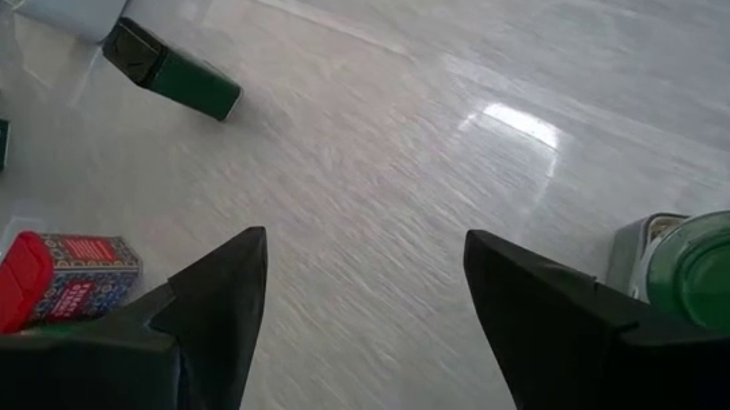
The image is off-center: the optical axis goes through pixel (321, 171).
Could you work out the 3D offset from the gripper's fingertips to the green-lidded jar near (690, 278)? Three numbers please, in inches, along the camera axes: x right, y down, z forward.

3.4, 0.4, 0.2

